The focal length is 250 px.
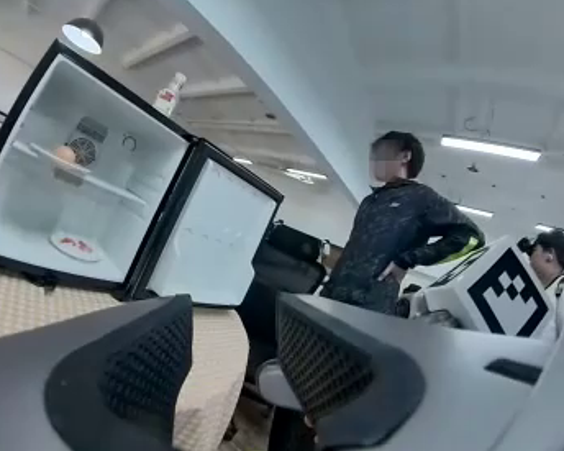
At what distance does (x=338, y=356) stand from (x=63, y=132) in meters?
0.754

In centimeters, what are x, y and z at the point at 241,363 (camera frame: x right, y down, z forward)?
(-9.1, 35.7, 61.5)

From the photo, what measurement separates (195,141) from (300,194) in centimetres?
482.1

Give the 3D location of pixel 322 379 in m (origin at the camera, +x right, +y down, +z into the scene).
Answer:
(0.017, 0.060, 0.093)

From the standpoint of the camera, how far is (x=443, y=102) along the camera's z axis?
292.7cm

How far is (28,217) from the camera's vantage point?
455mm

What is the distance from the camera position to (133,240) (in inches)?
22.82

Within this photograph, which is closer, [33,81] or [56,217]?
[33,81]

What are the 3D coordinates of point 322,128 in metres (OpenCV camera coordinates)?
(0.469, -1.045, 2.608)

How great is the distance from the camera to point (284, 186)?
5359 millimetres

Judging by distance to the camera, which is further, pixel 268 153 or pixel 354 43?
pixel 268 153

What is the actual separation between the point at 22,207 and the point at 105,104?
36.7 cm

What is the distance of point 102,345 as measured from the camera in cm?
6.3

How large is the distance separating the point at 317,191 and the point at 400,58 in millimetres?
3168

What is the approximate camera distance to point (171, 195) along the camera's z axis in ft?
1.912

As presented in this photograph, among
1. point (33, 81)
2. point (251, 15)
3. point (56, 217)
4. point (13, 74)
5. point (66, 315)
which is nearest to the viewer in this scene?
point (33, 81)

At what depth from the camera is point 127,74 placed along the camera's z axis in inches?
156.90

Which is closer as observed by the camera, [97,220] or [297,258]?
[97,220]

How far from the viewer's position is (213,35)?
1.296 metres

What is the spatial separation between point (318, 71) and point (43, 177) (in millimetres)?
2559

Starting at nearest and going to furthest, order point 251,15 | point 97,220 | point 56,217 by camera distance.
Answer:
point 56,217 → point 97,220 → point 251,15

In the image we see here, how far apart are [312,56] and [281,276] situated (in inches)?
81.08

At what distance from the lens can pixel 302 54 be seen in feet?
6.519
